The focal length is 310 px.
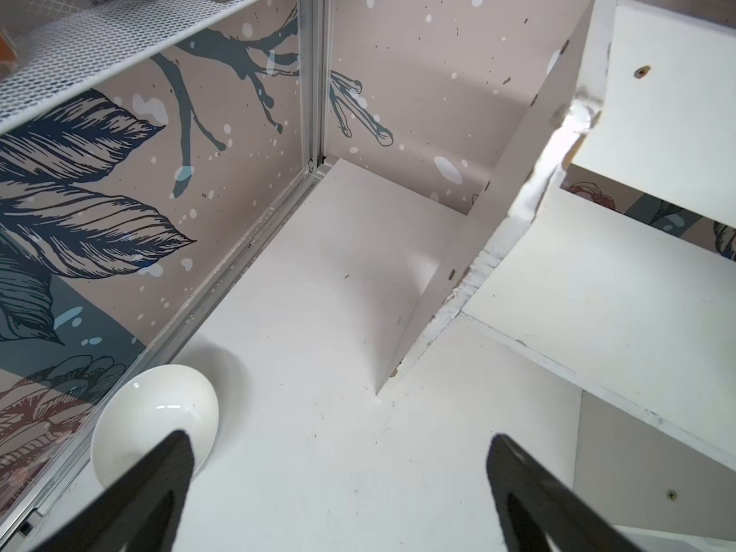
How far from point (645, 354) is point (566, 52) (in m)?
0.170

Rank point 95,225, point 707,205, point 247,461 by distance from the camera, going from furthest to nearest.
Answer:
point 247,461
point 95,225
point 707,205

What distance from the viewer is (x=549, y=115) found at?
0.143m

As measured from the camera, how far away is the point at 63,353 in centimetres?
31.4

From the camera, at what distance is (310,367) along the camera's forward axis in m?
0.410

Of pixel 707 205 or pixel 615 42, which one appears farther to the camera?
pixel 707 205

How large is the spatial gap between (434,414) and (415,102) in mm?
454

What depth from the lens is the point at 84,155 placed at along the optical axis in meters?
0.257

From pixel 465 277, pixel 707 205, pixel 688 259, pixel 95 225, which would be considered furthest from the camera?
pixel 95 225

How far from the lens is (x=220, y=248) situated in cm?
50.5

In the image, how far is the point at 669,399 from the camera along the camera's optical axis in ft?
0.616

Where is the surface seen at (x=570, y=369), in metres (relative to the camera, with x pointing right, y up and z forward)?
(0.113, -0.049, 0.187)

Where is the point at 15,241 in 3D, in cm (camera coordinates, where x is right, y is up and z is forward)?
(-29.5, 2.7, 23.4)

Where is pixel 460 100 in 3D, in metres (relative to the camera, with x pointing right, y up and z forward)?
(0.144, 0.259, 0.498)

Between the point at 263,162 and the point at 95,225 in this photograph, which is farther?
the point at 263,162

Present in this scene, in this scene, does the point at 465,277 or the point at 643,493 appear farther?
the point at 643,493

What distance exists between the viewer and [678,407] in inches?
7.34

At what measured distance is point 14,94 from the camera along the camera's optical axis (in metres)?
0.133

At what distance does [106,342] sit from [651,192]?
545mm

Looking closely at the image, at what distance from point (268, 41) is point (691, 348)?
526 mm

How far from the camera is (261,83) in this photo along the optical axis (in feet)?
1.431

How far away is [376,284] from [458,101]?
301mm

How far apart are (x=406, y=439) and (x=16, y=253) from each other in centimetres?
42.6
